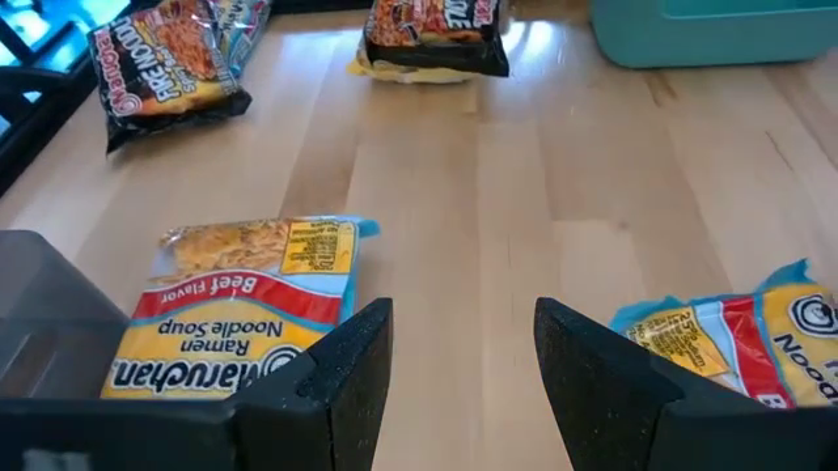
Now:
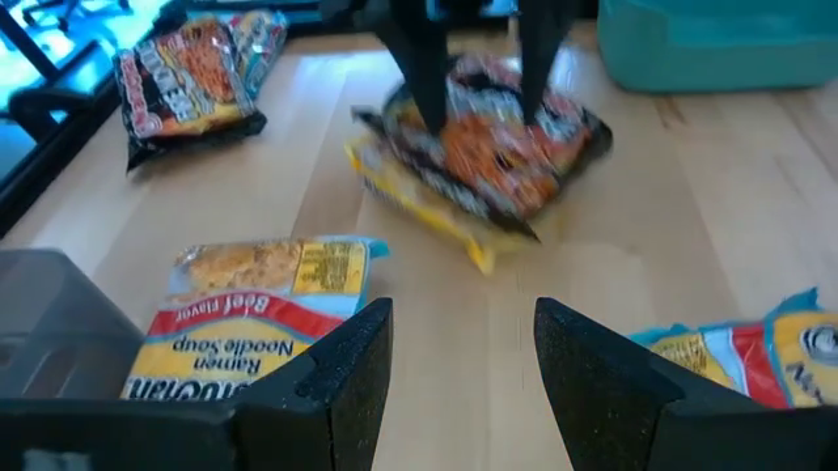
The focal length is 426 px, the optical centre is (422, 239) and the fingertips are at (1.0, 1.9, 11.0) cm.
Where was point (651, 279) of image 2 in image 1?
[642, 253]
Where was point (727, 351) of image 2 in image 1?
[717, 324]
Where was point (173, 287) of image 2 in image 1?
[157, 268]
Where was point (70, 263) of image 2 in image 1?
[49, 247]
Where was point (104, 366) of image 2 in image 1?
[87, 350]
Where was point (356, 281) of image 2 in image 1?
[346, 261]
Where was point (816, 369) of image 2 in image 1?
[804, 340]
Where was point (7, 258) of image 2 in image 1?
out of view
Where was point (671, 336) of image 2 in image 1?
[662, 310]
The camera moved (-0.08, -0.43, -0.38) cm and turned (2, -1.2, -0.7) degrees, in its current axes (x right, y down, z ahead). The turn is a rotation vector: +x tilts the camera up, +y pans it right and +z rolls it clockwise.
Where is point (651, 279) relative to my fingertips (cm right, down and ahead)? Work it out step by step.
Match in image 1: (642, 253)
Lens distortion: small
With the camera's turn undone = (642, 253) rotated by (-2, 1.2, 0.7) degrees = (654, 271)
Disparity in y = 271 - 279 = -8 px, too small to triangulate
Estimated depth ~ 25.7 cm
Right of the camera = (x - centre x) * depth / focal length = (651 - 422) * 25.7 / 426 = 13.8 cm
Down from the camera = (y - centre y) * depth / focal length = (279 - 239) * 25.7 / 426 = 2.4 cm
From the fingertips = (right, down, depth) - fingertips = (13.8, 2.4, 25.7) - (1.0, 1.9, 11.0) = (12.8, 0.5, 14.7) cm
Would closing now pinch that exact spot? no
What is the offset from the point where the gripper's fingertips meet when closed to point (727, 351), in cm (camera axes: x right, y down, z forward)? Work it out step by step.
Match in image 1: (717, 324)
Lens distortion: small
With the camera's turn undone = (717, 324) rotated by (-2, 1.2, 0.7) degrees = (732, 345)
Disparity in y = 345 - 351 = -6 px, too small to triangulate
Estimated depth ~ 19.8 cm
Right of the camera ~ 14.4 cm
Down from the camera ~ 5.3 cm
From the fingertips = (right, down, depth) - fingertips = (14.4, 5.3, 19.8) - (1.0, 1.9, 11.0) = (13.4, 3.4, 8.8) cm
Would closing now pinch that exact spot? no
